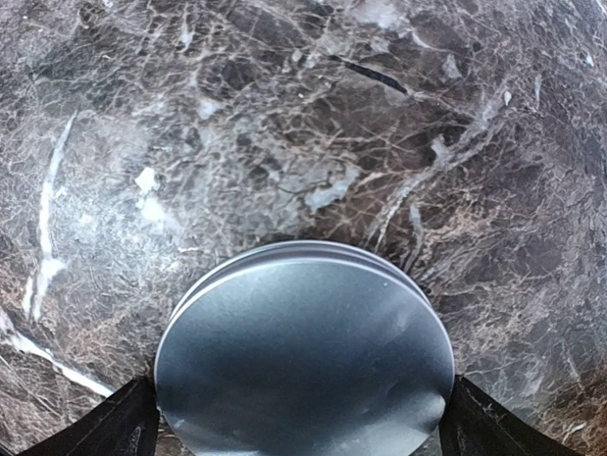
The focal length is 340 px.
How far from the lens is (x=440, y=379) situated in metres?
0.083

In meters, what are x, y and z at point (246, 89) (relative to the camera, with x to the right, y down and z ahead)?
(-0.014, -0.034, 0.078)

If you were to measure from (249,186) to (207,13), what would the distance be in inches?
1.91

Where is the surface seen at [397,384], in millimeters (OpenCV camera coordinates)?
(25, 42, 81)

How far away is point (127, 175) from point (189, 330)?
0.044m

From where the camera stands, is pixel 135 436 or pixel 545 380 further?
pixel 545 380

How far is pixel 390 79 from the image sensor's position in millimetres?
78

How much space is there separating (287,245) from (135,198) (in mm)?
43

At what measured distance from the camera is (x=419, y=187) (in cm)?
8.4

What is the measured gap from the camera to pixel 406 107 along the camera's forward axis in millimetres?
80

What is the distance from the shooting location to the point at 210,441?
8.3 cm

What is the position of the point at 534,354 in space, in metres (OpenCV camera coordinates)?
(0.083, 0.045, 0.095)

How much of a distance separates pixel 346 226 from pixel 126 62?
0.245 ft

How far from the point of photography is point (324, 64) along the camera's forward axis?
0.077 m

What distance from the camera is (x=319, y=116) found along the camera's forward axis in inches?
3.14

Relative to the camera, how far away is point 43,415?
97 millimetres

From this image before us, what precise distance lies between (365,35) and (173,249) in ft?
0.248

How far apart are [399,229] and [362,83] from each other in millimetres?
39

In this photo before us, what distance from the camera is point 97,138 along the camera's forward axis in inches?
3.10

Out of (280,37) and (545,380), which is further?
(545,380)
